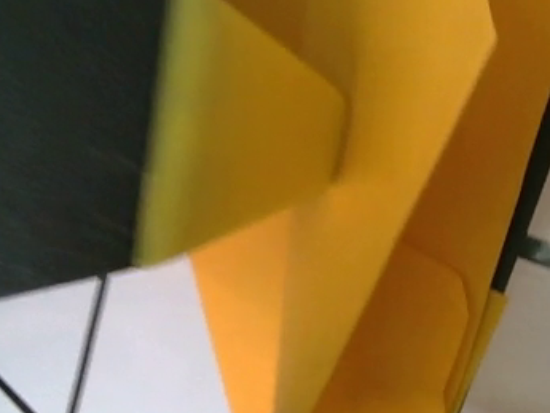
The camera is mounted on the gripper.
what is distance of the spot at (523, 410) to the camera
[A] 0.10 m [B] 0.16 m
[A]
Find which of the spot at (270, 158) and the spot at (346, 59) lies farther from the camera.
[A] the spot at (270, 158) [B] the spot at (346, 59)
[B]
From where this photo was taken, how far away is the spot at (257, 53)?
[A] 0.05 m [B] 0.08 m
[B]
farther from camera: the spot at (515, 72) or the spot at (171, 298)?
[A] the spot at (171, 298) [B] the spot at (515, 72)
[A]
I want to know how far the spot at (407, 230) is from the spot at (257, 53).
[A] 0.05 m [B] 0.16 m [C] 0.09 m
[A]
